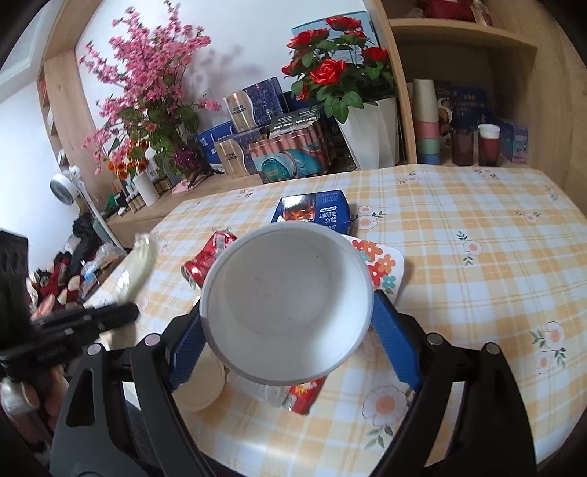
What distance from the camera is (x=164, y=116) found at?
821 mm

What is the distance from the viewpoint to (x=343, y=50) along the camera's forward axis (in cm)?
43.7

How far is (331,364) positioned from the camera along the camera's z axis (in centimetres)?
10.6

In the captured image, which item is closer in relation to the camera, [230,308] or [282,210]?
[230,308]

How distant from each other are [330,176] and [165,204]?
85.1cm

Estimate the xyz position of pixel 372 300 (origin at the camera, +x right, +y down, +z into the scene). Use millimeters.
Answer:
(39, 32, 105)

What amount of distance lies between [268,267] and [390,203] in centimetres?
33.2

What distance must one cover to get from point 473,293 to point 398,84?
0.42m

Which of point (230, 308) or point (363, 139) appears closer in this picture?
point (230, 308)

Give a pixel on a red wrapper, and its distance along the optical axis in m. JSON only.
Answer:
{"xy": [305, 396], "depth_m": 0.165}

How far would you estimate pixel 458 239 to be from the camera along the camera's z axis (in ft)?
0.85

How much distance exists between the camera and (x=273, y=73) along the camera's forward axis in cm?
73.9

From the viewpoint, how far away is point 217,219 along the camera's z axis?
53.3 cm

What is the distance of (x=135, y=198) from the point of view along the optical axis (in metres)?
1.14

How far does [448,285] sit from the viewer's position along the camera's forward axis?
0.700 feet

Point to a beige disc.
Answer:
(200,385)

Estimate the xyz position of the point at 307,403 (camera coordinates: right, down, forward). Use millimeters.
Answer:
(12, 150, 162)

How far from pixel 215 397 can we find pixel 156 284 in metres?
0.30

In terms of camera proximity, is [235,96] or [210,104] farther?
[210,104]
